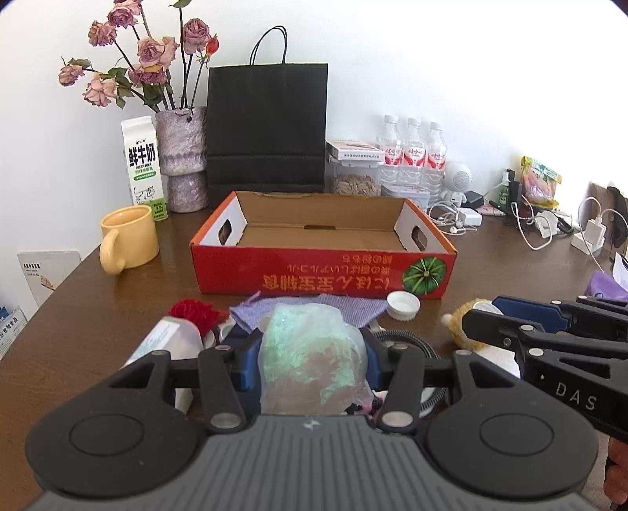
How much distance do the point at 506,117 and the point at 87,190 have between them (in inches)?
49.86

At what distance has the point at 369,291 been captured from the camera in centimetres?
36.0

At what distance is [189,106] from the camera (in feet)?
1.73

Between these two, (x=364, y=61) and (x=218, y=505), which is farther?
(x=364, y=61)

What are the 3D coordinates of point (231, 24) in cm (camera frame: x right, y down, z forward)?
(-19.4, -57.2, 51.1)

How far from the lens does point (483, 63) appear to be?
569 mm

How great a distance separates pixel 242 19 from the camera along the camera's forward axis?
50.8 centimetres

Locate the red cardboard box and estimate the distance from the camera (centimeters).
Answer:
(322, 275), 34.7 centimeters

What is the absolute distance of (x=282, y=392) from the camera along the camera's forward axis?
4.48 inches

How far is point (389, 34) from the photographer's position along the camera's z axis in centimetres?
54.4

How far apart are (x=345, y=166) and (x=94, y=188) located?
724 millimetres

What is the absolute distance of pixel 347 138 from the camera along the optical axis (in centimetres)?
67.5

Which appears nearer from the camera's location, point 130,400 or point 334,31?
point 130,400

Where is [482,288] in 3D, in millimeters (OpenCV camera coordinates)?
(261, 40, 396)

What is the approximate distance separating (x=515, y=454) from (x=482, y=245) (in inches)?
23.15

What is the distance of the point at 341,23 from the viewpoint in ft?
1.74

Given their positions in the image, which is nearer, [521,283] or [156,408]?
[156,408]

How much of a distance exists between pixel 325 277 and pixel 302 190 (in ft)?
1.06
